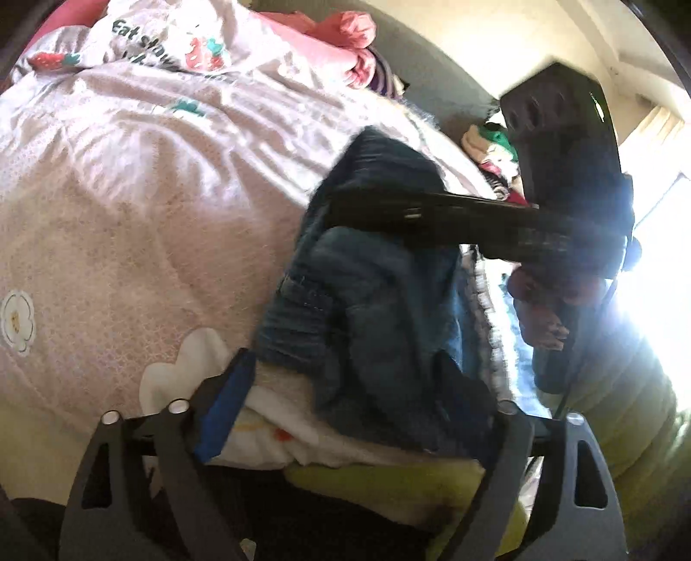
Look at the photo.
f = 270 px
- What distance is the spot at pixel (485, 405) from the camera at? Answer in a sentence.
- Looking through the camera, the spot at pixel (485, 405) is about 0.067 metres away.
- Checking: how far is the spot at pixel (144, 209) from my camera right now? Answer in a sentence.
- From the lens, the spot at pixel (144, 209) is about 0.111 metres away.
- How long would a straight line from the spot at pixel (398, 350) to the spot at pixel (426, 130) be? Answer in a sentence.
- distance from the spot at pixel (398, 350) to the spot at pixel (426, 130) is roughly 1.349 metres
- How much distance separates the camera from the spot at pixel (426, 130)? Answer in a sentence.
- The estimated depth of the spot at pixel (426, 130) from the camera is 1.117 metres.
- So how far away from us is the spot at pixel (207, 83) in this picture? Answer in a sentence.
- The spot at pixel (207, 83) appears at a camera distance of 0.214 metres.
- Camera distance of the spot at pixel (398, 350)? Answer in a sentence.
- The image puts the spot at pixel (398, 350) at a depth of 0.099 metres.
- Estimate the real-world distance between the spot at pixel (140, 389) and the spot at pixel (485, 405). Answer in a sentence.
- Going straight from the spot at pixel (140, 389) to the spot at pixel (485, 405) covers 0.133 metres.
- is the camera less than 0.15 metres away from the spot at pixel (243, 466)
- yep
